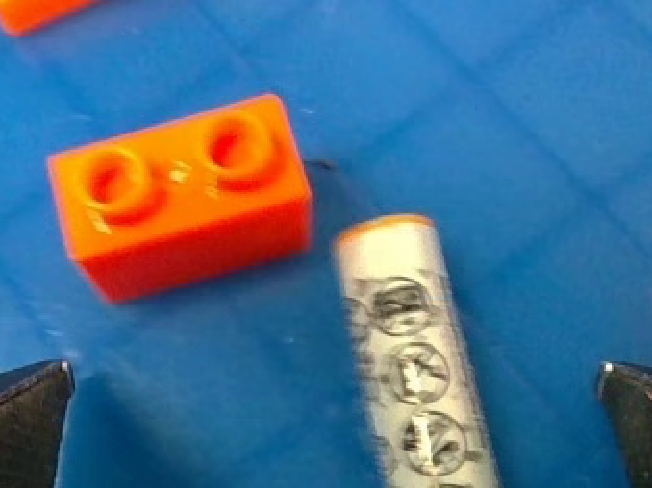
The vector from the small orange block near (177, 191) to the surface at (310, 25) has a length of 47 mm.
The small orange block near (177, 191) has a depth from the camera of 101 mm.
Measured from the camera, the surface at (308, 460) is 105 mm away.
